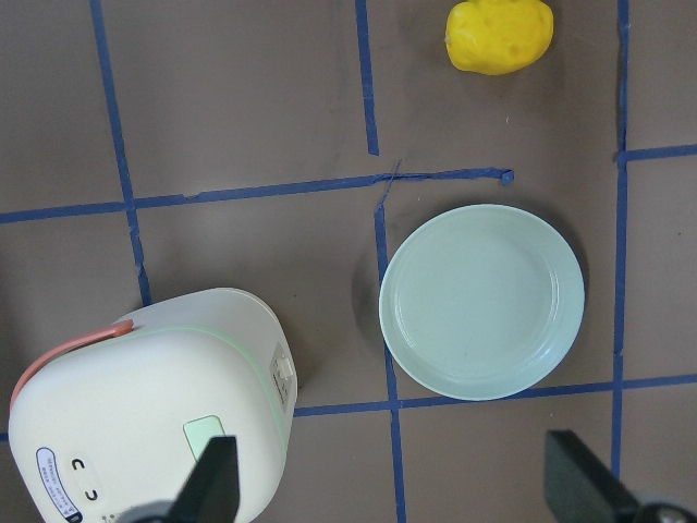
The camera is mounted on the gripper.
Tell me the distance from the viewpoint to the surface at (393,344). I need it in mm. 500 millimeters
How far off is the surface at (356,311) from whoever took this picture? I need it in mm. 518 millimeters
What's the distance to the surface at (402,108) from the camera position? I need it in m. 0.475 meters
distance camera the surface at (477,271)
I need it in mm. 498 millimeters
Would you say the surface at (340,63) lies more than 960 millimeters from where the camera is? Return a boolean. false
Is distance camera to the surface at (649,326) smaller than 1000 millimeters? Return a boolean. true
